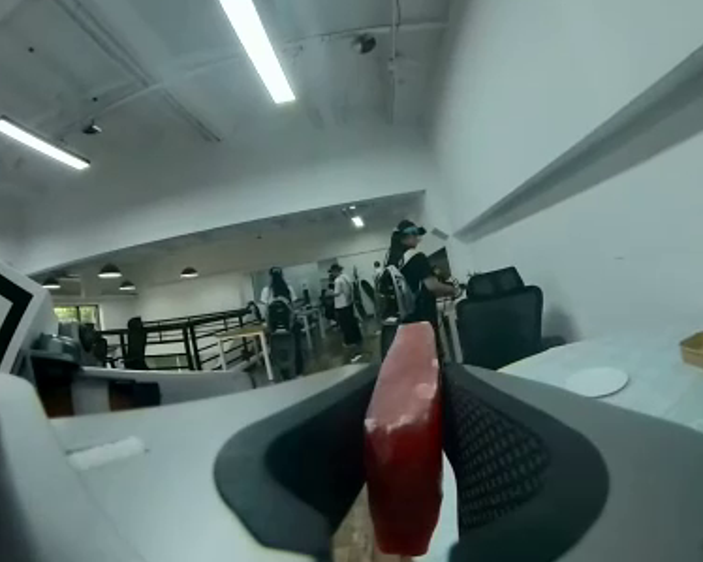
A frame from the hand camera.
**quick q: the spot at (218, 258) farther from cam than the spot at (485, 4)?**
yes

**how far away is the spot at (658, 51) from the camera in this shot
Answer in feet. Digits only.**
1.0

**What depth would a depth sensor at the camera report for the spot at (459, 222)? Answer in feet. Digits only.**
8.8

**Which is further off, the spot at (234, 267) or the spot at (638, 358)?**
spot at (234, 267)

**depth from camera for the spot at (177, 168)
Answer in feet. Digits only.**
12.2

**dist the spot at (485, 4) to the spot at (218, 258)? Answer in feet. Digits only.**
17.9

